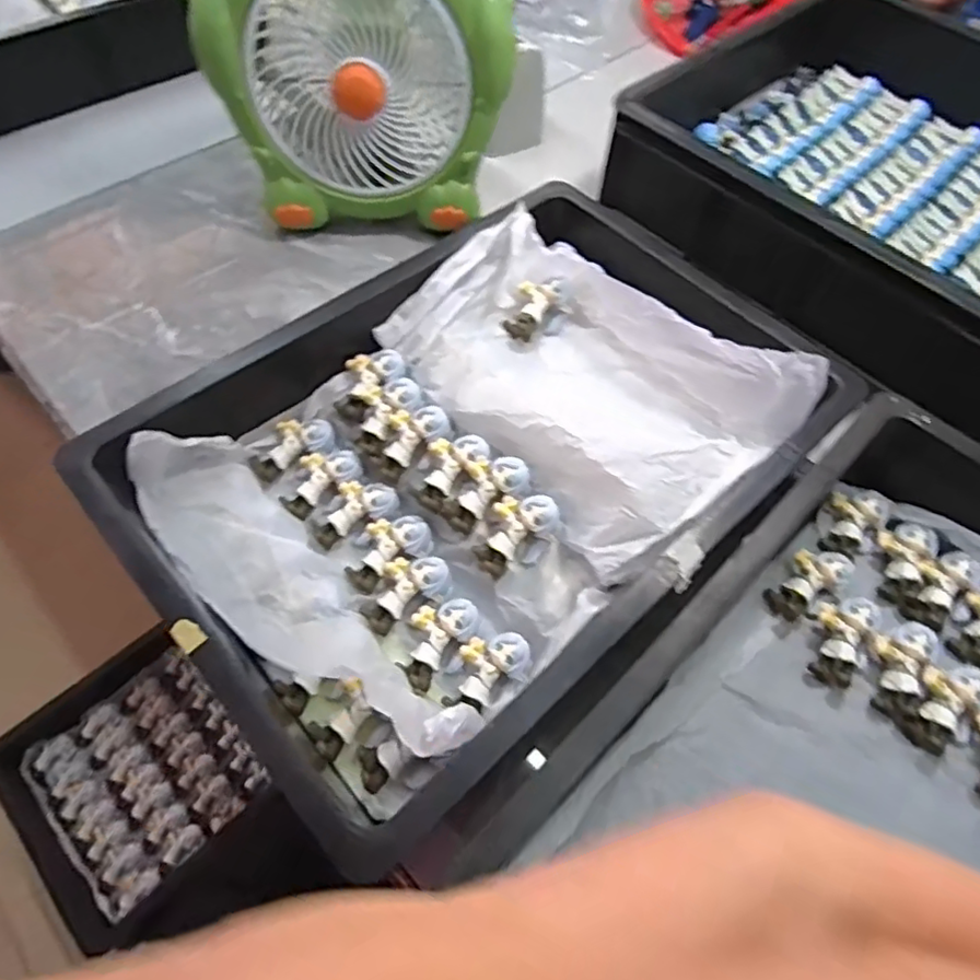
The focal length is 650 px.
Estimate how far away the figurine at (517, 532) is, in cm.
43.1
